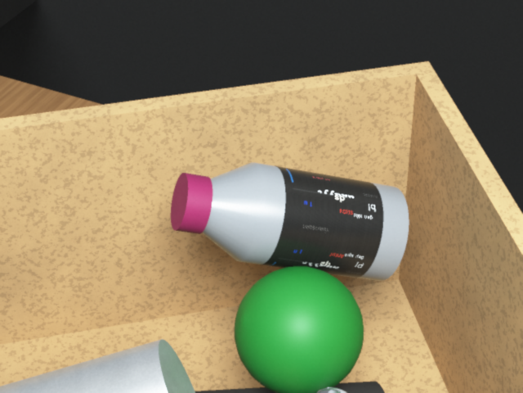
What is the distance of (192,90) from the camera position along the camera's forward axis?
7.032ft

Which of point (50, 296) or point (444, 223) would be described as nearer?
point (444, 223)

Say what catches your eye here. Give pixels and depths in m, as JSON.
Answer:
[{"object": "bottle", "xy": [296, 219], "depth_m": 0.525}]

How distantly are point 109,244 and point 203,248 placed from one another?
5.9cm

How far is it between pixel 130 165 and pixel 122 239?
0.186 feet

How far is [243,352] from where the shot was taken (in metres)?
0.520

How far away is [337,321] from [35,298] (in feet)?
0.766

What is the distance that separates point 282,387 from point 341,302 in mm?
52

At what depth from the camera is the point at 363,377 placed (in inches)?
25.50

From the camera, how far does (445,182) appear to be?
583 millimetres

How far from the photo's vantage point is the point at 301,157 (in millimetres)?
629

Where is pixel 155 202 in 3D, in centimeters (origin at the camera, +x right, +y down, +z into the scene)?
(-6.4, 0.4, 62.8)

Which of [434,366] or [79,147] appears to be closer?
[79,147]

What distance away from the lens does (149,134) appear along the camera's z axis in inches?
23.46

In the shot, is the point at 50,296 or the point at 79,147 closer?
the point at 79,147

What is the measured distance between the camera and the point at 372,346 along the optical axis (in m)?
0.667

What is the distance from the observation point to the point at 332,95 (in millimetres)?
605

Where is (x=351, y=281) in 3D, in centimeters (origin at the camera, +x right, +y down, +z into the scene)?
(6.1, 5.8, 70.6)
